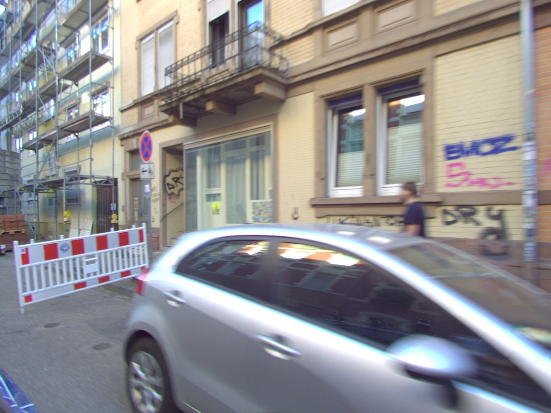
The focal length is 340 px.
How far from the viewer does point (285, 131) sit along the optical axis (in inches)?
281

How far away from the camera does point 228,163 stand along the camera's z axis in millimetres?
9400

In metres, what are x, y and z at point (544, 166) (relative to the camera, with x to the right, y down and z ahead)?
(3.44, -0.49, 4.42)

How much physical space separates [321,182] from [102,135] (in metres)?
10.1

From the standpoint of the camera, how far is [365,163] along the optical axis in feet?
21.1

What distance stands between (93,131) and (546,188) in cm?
1417

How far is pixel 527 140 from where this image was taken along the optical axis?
4.56 meters

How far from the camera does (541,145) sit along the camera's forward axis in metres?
4.44

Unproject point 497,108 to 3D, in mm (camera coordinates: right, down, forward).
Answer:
(3041, -1303, 4750)

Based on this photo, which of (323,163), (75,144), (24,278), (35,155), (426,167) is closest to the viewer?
(426,167)

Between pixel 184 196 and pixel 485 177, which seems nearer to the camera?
pixel 485 177

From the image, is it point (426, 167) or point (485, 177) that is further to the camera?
point (426, 167)

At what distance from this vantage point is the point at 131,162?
459 inches

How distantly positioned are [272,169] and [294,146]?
4.87 ft

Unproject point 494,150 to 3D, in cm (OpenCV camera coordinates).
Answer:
(304, -76, 480)

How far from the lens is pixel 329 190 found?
6611 millimetres

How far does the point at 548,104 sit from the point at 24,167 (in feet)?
77.0

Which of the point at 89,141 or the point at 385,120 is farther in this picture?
the point at 89,141

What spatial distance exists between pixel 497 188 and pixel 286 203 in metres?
3.71

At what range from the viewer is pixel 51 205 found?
691 inches

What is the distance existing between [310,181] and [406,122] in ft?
6.54

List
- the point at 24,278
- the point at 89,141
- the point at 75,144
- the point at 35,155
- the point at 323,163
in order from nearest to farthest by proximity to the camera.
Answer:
the point at 323,163 → the point at 24,278 → the point at 89,141 → the point at 75,144 → the point at 35,155

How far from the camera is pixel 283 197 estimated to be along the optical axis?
719cm
